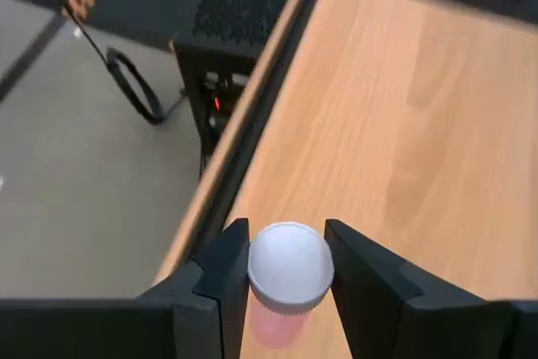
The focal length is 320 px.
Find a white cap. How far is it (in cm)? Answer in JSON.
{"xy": [291, 269], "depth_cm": 8.4}
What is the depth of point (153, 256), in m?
1.069
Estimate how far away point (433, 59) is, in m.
0.261
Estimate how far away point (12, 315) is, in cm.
3.5
